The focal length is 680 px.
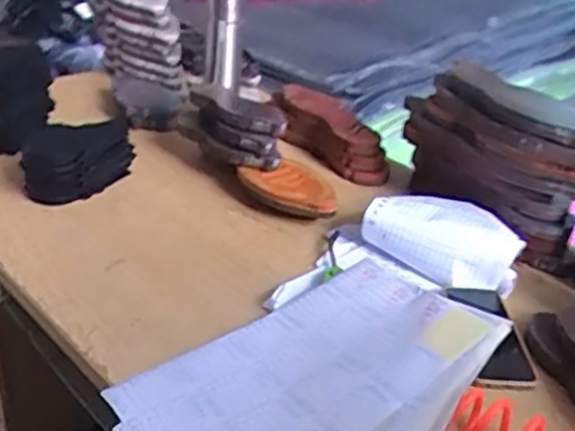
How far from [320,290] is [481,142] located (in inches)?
12.64

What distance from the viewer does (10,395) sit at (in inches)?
43.22

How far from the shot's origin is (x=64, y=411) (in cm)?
103.9

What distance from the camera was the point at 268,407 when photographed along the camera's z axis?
634mm

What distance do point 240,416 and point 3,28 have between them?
216.3 centimetres

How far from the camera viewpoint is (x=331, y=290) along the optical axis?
79.8 cm

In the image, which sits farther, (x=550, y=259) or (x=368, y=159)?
(x=368, y=159)

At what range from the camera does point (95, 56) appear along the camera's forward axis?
87.34 inches

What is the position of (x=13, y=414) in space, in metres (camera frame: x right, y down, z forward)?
(-0.446, 0.324, 1.102)

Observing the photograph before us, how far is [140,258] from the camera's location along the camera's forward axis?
2.853 feet

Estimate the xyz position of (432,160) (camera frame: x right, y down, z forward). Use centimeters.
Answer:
(22.5, -8.5, 104.8)

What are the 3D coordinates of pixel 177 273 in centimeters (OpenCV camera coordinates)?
(-13.7, 7.2, 84.7)

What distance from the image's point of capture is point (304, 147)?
120.1 cm

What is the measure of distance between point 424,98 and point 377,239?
24.9cm

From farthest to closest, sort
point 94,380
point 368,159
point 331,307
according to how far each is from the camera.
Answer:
point 368,159 > point 331,307 > point 94,380

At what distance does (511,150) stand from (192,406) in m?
0.55

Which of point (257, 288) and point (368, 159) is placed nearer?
point (257, 288)

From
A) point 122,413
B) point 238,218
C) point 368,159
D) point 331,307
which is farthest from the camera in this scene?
point 368,159

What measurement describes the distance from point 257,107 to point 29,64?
0.37 metres

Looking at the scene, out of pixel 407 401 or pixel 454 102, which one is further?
pixel 454 102

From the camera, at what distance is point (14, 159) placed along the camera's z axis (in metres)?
1.01

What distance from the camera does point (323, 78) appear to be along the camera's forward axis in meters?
2.16

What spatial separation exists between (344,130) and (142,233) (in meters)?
0.39
